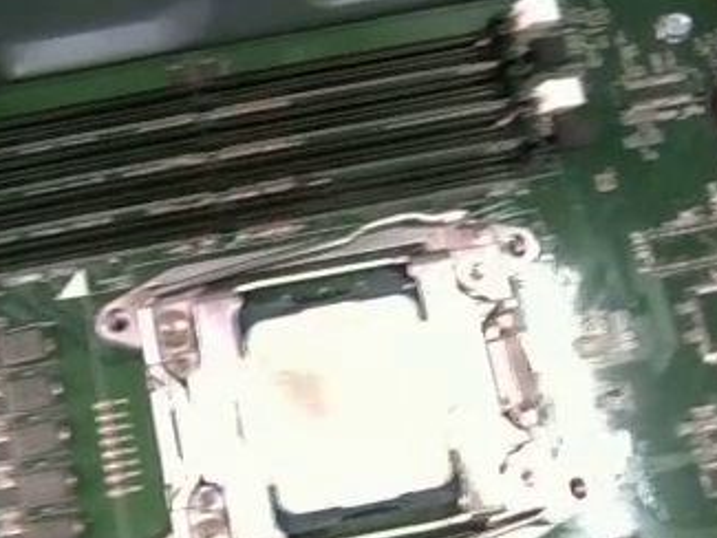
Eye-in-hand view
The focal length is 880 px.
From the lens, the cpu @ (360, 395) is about 19.3 cm away.
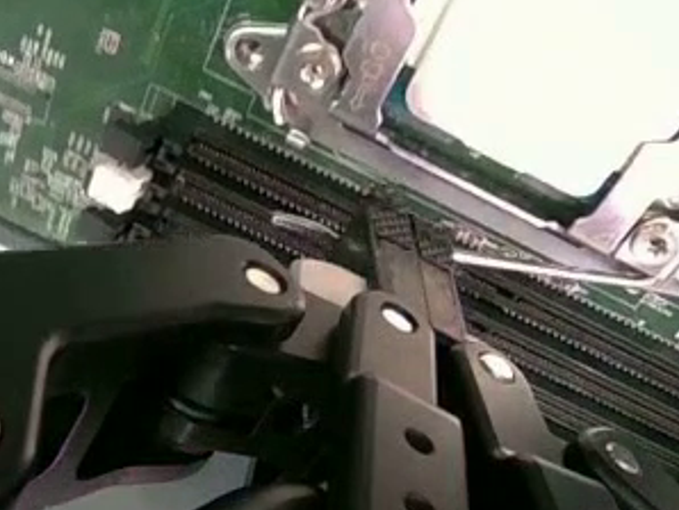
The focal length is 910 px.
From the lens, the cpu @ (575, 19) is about 14.7 cm away.
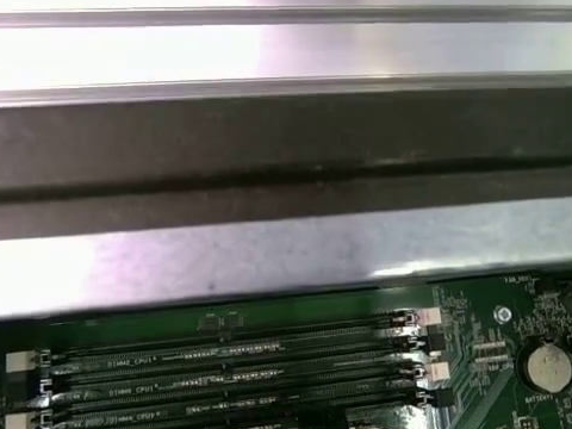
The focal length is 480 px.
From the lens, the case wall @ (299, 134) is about 4.4 cm away.
